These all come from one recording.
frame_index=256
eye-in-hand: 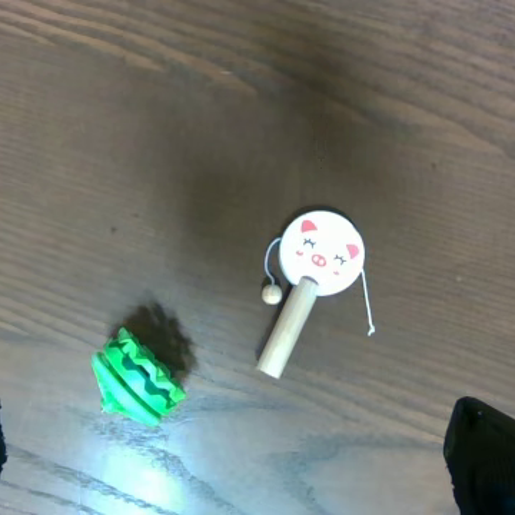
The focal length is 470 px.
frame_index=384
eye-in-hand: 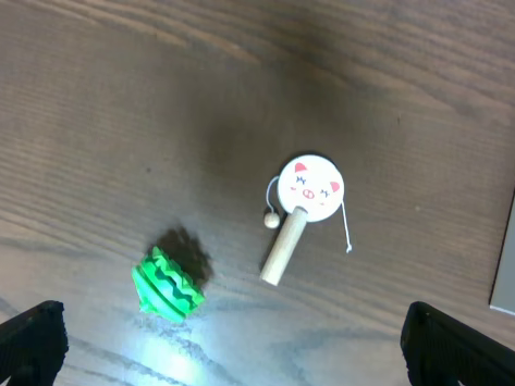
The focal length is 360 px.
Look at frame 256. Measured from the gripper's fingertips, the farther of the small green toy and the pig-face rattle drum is the pig-face rattle drum.
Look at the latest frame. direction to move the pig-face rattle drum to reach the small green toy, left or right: left
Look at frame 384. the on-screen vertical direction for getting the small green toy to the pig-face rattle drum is up
